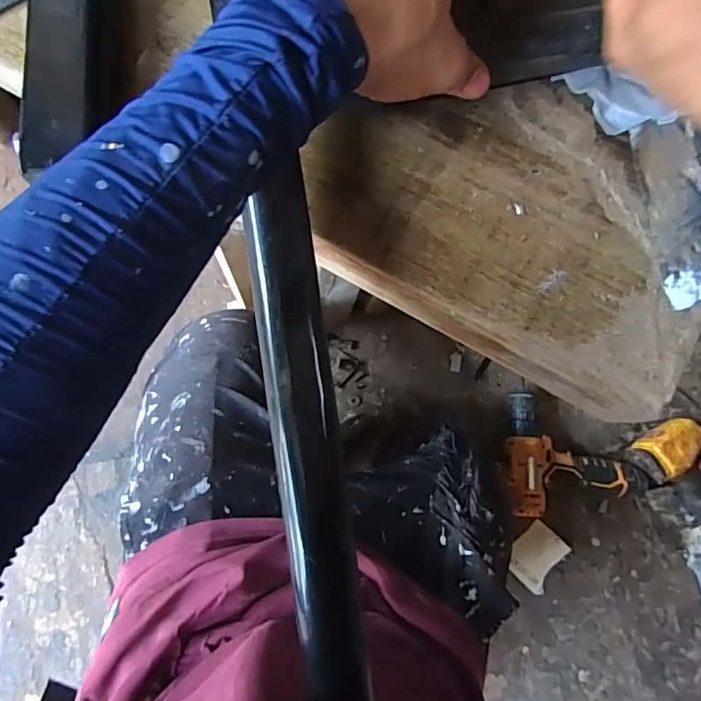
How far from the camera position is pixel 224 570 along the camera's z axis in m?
0.437

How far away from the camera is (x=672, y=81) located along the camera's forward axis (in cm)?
22.1

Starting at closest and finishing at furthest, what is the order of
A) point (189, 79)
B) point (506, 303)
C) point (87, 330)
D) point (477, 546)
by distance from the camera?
point (87, 330) → point (189, 79) → point (506, 303) → point (477, 546)

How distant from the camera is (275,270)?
0.283 meters

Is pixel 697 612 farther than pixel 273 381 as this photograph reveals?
Yes

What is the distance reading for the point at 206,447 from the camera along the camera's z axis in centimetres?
48.2

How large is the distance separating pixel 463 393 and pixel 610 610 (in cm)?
37.4

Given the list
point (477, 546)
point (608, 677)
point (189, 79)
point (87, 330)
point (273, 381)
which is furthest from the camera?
point (608, 677)

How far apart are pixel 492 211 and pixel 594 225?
0.069 meters

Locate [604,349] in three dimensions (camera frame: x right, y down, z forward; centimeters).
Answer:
(15.9, -0.2, 33.3)

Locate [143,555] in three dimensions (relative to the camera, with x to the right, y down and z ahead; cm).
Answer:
(-18.9, 18.3, 44.3)

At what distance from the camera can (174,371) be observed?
529 millimetres

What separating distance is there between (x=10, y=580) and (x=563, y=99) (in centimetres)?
91.0

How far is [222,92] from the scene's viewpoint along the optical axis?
167mm

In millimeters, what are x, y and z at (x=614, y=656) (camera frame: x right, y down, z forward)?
(376, 439, 788)

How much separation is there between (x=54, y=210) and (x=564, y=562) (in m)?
0.851

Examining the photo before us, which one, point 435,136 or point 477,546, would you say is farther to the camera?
point 477,546

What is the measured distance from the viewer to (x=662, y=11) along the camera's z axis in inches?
8.11

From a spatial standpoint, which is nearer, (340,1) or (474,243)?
(340,1)

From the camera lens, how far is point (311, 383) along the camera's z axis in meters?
0.293

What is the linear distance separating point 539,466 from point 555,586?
0.594ft

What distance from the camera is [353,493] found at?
1.802ft

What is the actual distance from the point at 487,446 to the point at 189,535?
1.706 feet
